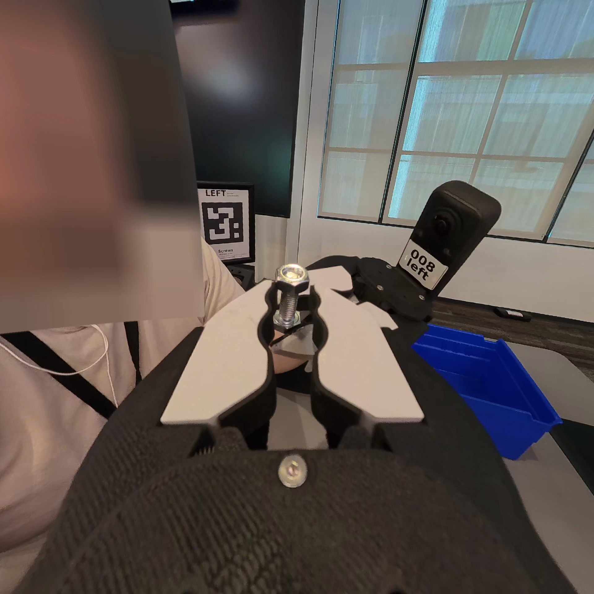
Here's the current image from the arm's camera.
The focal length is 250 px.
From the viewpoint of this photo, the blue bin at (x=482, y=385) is 52 cm away.
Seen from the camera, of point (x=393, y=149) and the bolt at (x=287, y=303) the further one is point (x=393, y=149).
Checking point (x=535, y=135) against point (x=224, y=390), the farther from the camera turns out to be point (x=535, y=135).
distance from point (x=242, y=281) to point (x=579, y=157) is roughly 305 cm
